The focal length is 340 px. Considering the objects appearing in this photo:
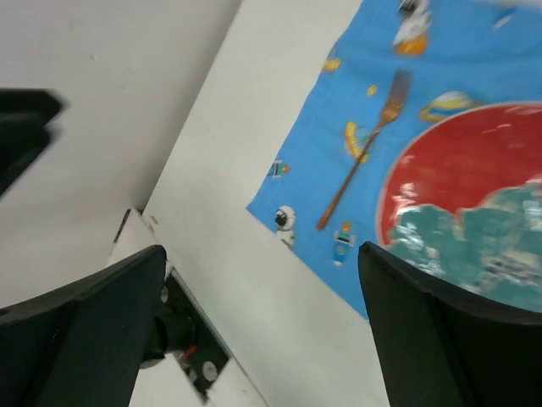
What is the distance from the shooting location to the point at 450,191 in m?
0.33

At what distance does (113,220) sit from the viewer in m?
0.70

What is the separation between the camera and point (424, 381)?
8.5 cm

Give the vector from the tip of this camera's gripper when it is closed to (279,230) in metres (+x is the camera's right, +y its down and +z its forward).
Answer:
(0.015, 0.014, 0.318)

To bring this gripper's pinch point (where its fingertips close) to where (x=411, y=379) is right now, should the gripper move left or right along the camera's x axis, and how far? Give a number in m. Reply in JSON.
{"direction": "right", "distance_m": 0.044}

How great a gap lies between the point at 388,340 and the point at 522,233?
25.7 cm

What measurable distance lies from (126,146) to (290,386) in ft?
1.62

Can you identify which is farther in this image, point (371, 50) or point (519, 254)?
point (371, 50)

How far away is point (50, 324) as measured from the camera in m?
0.07

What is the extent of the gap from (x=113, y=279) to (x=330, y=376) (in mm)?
373

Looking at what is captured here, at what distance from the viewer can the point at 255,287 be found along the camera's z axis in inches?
19.21

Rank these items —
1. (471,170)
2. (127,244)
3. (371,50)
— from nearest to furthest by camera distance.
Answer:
(471,170)
(371,50)
(127,244)

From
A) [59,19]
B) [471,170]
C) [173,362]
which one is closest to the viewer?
[471,170]

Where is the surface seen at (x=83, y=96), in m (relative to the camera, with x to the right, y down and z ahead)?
(-0.299, -0.174, 0.524)

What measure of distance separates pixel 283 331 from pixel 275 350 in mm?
31

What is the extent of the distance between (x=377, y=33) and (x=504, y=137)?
196 mm

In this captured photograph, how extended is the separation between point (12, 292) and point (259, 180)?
1.827 ft

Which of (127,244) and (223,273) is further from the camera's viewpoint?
(127,244)

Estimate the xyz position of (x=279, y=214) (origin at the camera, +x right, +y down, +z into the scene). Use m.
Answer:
(0.009, 0.011, 0.470)

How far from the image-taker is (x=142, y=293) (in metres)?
0.12

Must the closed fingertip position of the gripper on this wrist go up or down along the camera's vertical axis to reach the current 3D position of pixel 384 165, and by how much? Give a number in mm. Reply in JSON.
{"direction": "up", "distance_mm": 64}

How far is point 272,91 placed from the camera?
1.638 ft

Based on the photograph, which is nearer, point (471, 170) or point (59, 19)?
point (471, 170)

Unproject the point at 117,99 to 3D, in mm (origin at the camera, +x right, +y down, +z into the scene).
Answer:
(-262, -179, 560)

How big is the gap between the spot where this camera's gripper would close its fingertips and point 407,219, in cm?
24.8

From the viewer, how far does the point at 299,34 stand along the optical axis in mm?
477

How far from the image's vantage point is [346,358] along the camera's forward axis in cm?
39.3
